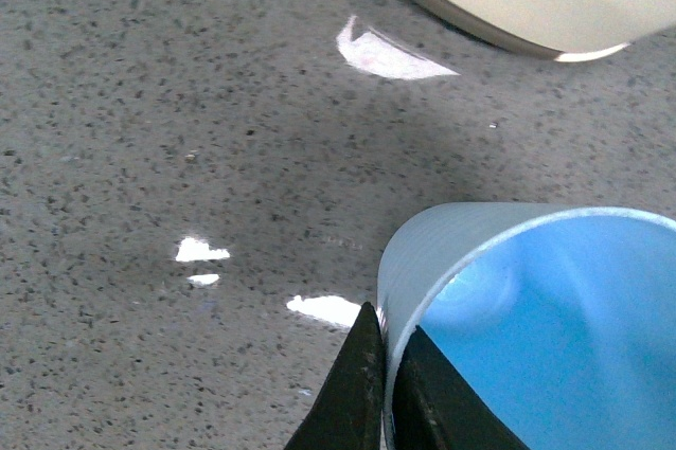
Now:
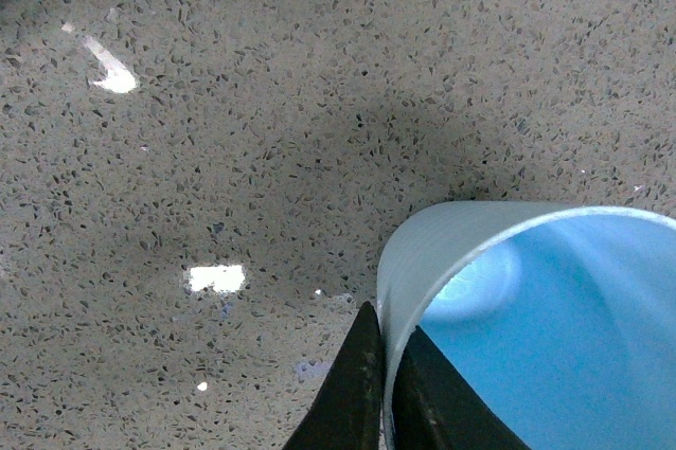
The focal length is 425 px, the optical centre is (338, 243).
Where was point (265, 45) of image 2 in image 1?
out of view
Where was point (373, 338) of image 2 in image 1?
on the gripper
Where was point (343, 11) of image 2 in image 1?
out of view
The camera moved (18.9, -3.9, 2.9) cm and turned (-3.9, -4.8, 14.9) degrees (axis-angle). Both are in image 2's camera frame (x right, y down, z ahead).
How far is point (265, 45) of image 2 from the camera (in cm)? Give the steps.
Same point in image 1: out of view, so can't triangulate
Depth by eye: about 14.3 cm
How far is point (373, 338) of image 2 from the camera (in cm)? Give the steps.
Same point in image 1: it moves with the camera, so can't triangulate
Depth by eye: about 8.4 cm
